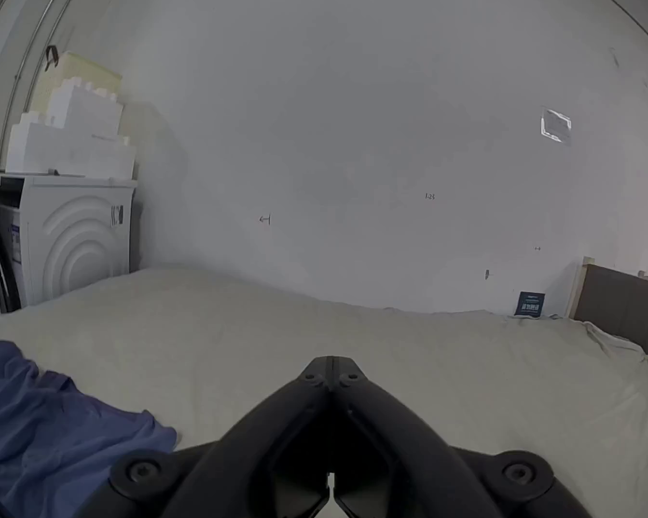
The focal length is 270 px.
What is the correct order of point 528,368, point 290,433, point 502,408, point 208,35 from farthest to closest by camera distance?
point 208,35 > point 528,368 > point 502,408 > point 290,433

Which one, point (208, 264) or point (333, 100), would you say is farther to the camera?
point (208, 264)

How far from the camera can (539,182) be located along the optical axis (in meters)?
0.977

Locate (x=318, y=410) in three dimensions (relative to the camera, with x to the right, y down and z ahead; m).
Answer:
(-0.002, 0.049, 0.081)

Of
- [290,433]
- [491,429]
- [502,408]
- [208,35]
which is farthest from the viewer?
[208,35]

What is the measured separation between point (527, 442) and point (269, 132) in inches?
48.14

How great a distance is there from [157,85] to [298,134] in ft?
2.562

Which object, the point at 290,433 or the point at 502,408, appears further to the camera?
the point at 502,408

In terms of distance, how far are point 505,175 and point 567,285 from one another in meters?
0.705

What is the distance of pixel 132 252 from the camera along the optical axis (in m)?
1.125

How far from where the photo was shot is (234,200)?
105.7 cm

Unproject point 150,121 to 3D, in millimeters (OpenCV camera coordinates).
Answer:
(-820, -627, 1009)

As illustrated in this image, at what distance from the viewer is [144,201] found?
1080mm

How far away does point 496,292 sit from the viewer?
107.5 cm

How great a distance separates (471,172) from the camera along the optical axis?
39.04 inches

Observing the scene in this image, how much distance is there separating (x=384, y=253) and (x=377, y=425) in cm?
102.6

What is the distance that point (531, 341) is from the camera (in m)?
0.753

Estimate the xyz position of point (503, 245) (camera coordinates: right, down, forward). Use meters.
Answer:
(0.792, -0.047, 1.038)

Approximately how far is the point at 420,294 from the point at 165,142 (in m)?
1.300

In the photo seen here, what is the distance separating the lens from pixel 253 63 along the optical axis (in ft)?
3.092

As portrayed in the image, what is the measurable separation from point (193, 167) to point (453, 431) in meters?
1.230

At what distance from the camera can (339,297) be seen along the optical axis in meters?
1.101
